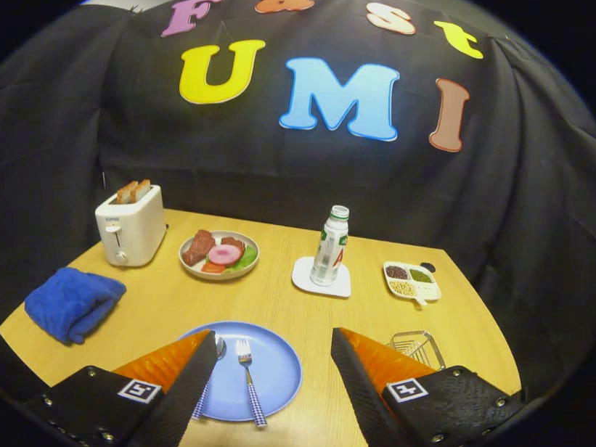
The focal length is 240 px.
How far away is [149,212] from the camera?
0.494 meters

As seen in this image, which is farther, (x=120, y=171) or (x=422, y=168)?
(x=120, y=171)

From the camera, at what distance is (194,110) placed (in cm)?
66.0

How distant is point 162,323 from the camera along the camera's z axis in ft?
1.130

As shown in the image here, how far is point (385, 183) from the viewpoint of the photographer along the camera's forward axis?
70.2 centimetres

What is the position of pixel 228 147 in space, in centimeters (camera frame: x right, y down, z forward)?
(-21.7, -28.3, 70.6)

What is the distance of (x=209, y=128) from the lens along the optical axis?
683 mm

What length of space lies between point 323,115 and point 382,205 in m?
0.367

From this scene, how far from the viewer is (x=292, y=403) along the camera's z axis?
23.9 cm

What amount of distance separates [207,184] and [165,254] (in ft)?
1.071

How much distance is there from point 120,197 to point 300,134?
532 millimetres

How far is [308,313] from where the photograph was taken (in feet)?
1.447

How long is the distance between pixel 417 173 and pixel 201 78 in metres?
0.779

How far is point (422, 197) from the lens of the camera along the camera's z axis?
0.705 meters

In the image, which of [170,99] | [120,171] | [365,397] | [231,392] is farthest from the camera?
[120,171]

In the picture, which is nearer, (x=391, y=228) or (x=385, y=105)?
(x=385, y=105)

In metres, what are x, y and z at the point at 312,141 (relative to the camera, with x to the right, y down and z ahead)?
(0.046, -0.279, 0.672)
